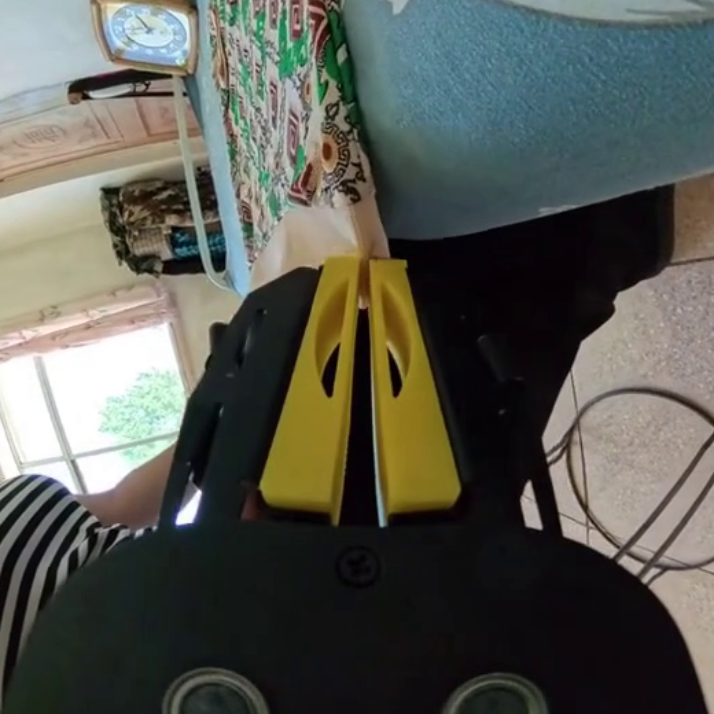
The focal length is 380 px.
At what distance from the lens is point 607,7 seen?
0.178 feet

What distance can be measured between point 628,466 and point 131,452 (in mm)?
4358

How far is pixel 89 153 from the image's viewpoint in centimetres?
199.2

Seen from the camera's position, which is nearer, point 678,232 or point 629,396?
point 678,232

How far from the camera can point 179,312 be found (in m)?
3.504

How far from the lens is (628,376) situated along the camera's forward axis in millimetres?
708

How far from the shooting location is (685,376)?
576mm

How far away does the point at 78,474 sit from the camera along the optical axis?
361.9cm

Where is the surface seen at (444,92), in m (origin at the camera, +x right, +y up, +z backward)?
(0.034, 0.099, -0.120)

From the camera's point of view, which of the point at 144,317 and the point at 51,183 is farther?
the point at 144,317

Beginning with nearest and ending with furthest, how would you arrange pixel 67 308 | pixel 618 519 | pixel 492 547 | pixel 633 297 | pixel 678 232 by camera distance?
1. pixel 492 547
2. pixel 678 232
3. pixel 633 297
4. pixel 618 519
5. pixel 67 308

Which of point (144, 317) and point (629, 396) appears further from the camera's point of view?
point (144, 317)

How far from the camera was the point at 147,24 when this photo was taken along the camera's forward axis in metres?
0.905

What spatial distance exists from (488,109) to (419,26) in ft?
0.146

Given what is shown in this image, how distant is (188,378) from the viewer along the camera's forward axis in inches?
144.94

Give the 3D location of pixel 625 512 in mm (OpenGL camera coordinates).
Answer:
(654, -424, -802)

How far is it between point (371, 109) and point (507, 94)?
8.0cm

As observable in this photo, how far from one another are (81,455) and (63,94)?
3659mm

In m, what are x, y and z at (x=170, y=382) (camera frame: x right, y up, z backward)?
(-1.907, -0.320, -3.757)

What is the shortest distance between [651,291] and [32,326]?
442.3 centimetres

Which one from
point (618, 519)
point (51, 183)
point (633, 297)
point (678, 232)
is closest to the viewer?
point (678, 232)

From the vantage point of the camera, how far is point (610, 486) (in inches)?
32.83

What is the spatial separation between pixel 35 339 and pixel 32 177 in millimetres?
1805
